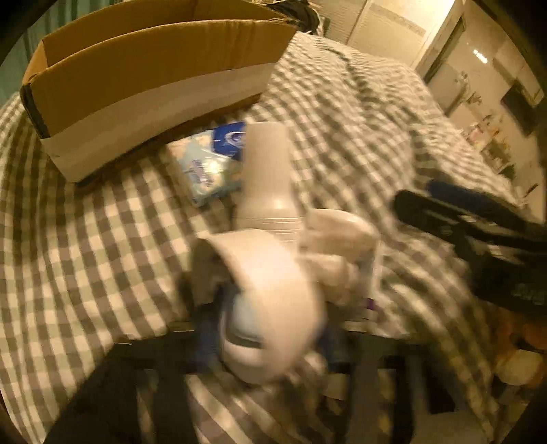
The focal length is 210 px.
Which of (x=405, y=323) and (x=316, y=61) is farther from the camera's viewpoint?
(x=316, y=61)

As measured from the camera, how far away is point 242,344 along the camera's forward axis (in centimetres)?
8.6

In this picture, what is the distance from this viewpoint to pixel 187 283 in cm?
12.3

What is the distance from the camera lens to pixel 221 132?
0.491ft

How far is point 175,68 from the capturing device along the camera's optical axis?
92mm

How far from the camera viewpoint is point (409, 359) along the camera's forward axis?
0.05 meters

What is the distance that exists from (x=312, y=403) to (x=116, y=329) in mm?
128

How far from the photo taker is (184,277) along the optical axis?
4.88 inches

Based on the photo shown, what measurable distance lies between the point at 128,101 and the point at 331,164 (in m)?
0.17

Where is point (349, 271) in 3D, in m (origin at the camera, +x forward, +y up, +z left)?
(0.131, -0.026, -0.056)

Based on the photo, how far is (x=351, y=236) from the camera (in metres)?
0.14

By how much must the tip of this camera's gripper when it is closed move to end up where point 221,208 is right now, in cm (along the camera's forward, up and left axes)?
(1.9, 5.3, 3.2)

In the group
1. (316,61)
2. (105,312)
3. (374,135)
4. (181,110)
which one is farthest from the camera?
(316,61)

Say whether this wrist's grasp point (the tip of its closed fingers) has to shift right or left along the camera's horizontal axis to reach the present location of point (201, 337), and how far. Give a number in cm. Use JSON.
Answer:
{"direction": "left", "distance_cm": 2.5}

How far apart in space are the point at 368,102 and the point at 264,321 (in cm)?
29.9

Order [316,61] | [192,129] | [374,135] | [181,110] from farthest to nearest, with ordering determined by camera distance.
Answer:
[316,61]
[374,135]
[192,129]
[181,110]

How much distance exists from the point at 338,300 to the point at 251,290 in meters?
0.08

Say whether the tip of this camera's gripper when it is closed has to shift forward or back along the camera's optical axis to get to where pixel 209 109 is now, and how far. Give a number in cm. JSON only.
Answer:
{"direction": "forward", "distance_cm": 2.4}

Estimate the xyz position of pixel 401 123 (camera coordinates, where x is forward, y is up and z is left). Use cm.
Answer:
(20.2, 14.2, -17.6)

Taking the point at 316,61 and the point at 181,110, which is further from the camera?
the point at 316,61

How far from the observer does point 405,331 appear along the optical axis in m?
0.11

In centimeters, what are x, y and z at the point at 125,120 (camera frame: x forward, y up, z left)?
(9.8, 7.2, 9.0)

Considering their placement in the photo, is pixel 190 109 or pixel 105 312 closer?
pixel 105 312

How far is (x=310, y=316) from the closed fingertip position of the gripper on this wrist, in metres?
0.05

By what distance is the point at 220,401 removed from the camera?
0.08 metres

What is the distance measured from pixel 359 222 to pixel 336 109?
0.15 m

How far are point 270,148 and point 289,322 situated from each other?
0.346ft
